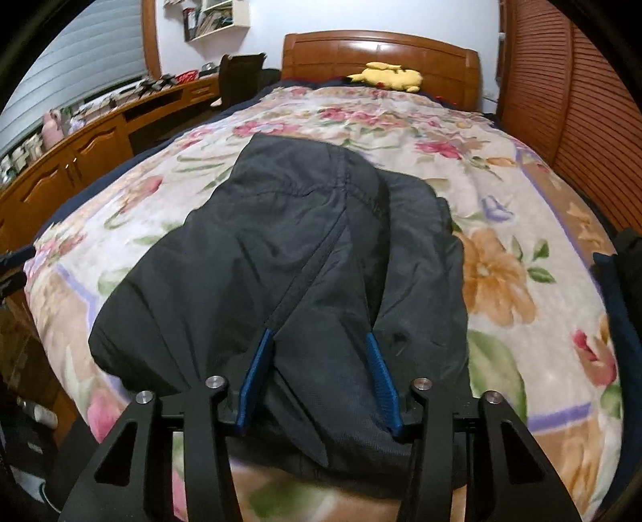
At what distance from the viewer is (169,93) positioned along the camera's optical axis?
1.098 m

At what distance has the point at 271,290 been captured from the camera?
0.433ft

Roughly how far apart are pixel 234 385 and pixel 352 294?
72mm

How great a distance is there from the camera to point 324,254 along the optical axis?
140mm

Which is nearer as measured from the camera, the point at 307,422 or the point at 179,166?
the point at 307,422

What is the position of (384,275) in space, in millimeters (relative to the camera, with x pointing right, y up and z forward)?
(37, 0, 153)

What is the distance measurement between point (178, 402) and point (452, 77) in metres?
1.882

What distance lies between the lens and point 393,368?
0.083 meters

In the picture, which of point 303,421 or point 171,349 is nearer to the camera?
point 303,421

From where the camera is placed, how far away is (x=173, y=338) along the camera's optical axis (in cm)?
11.3

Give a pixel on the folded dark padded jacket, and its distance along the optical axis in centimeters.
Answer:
(297, 257), 13.9 centimeters

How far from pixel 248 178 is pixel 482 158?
0.463 meters

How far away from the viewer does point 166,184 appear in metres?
0.357

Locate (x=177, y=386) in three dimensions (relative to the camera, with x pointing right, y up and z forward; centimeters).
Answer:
(-7.2, -5.5, 10.2)

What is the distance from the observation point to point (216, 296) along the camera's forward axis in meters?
0.124

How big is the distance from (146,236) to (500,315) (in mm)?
385

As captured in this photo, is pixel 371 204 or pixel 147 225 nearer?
pixel 371 204

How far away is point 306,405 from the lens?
9.0cm
